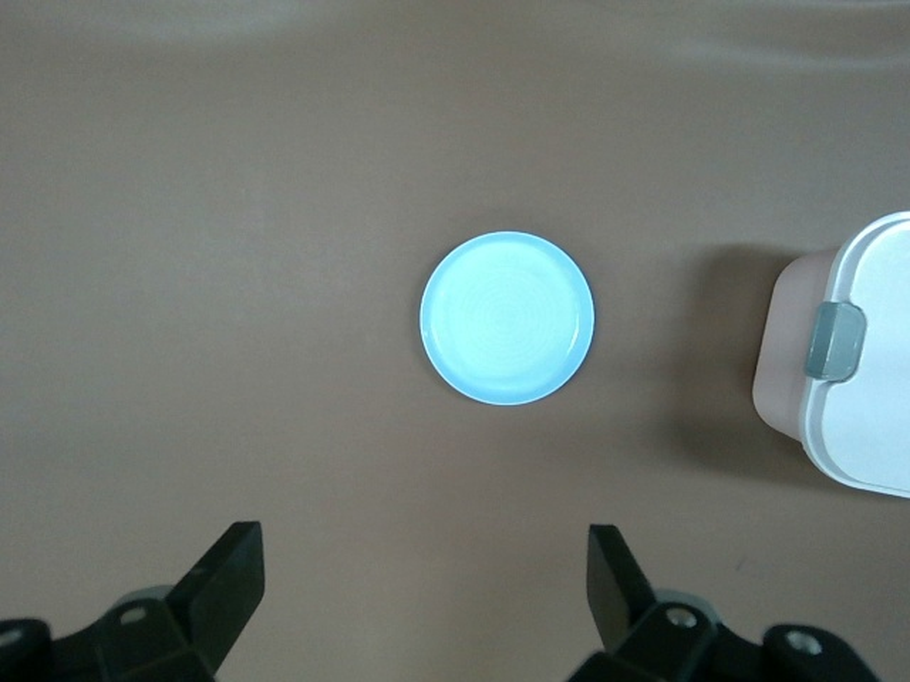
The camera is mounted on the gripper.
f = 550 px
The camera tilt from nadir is 4 deg.
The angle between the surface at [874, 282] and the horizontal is 2 deg.
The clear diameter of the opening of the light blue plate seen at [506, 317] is 17.3 centimeters.
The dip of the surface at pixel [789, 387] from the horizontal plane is 76 deg.
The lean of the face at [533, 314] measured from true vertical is 88 deg.
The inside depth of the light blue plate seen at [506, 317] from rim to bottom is 1.2 centimeters.
